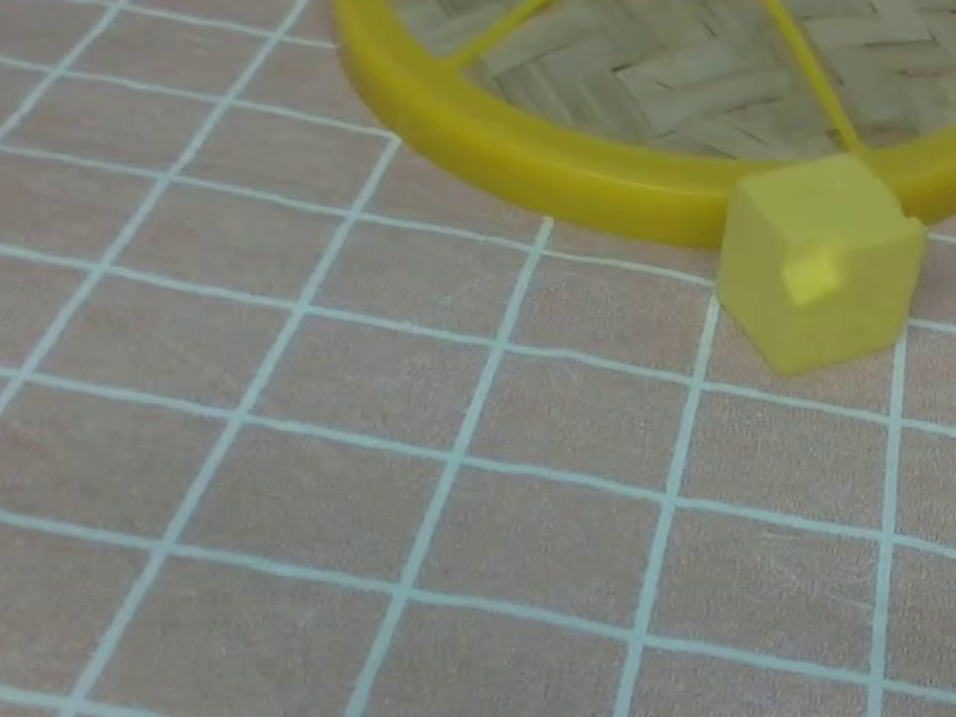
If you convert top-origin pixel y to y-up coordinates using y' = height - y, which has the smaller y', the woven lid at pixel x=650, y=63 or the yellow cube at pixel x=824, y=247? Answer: the yellow cube
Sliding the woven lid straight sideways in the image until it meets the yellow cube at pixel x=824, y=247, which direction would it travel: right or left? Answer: right
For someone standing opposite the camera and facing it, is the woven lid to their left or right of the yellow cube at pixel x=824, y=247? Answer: right
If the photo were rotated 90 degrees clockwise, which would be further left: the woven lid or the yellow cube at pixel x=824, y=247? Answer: the yellow cube
